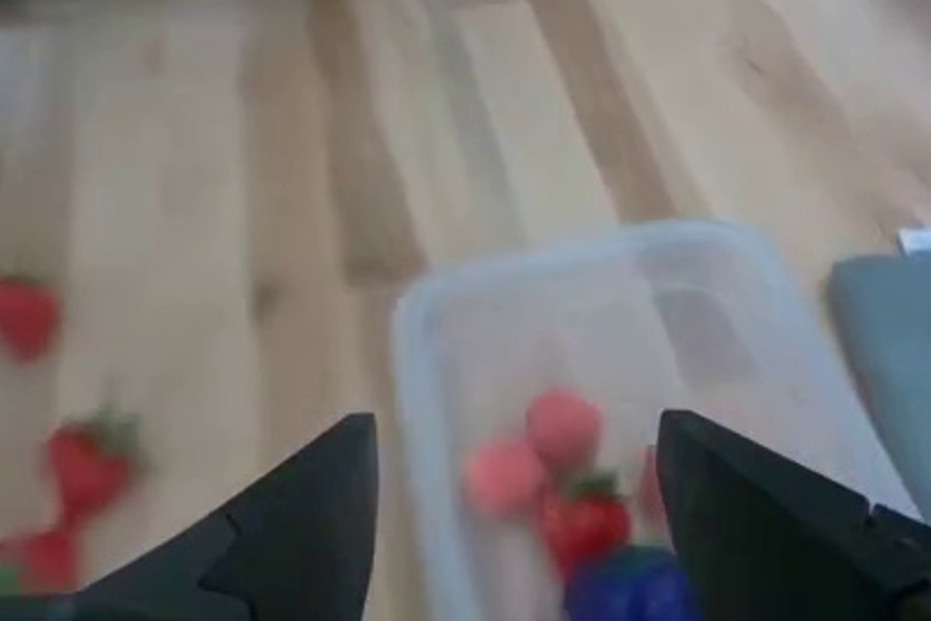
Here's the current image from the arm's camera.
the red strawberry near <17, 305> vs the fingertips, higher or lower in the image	Higher.
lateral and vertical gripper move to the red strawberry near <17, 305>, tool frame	Left 7.8 inches; down 2.1 inches.
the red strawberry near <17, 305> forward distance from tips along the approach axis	8.0 inches.
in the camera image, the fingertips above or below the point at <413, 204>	Below.
